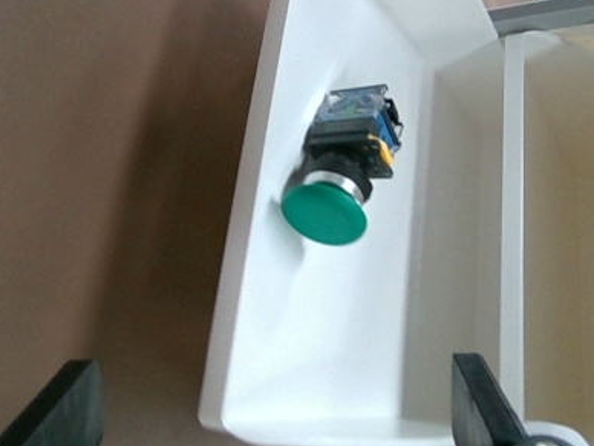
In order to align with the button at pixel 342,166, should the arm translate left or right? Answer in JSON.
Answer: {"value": "right"}
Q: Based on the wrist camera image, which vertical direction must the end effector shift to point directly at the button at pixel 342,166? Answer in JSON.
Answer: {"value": "up"}
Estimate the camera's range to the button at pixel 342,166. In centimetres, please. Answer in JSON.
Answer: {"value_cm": 26.4}
